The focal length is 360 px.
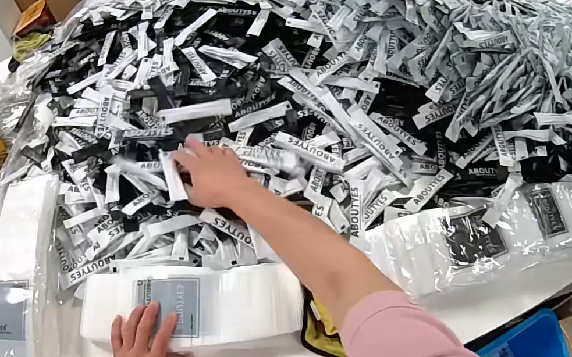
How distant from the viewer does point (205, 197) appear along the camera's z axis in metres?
0.493

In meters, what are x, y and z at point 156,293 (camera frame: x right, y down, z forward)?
(-0.182, 0.162, 0.462)

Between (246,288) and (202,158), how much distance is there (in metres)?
0.206

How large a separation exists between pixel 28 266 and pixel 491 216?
2.314 ft

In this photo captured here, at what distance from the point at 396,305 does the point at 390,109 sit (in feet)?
1.575

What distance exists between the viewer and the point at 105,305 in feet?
1.465

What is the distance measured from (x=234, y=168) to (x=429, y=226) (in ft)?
0.994

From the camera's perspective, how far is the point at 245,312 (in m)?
0.446

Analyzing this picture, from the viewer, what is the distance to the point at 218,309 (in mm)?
450

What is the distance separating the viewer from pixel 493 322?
46.5 cm

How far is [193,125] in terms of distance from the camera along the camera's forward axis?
603mm

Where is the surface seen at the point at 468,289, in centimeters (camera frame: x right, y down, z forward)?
(27.4, 14.9, 45.6)

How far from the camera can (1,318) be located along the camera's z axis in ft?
1.222

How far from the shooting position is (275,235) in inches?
15.90

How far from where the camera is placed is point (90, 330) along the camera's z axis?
1.394 feet

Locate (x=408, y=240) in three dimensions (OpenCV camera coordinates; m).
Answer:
(0.183, 0.086, 0.502)
